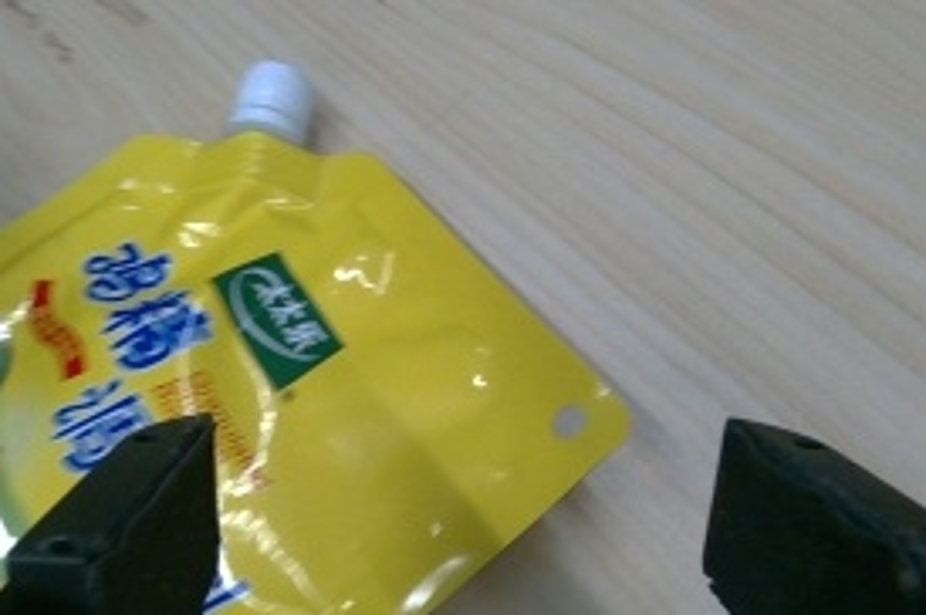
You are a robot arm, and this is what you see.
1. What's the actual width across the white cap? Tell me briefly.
To fit around the white cap, the fingers should spread 22 mm.
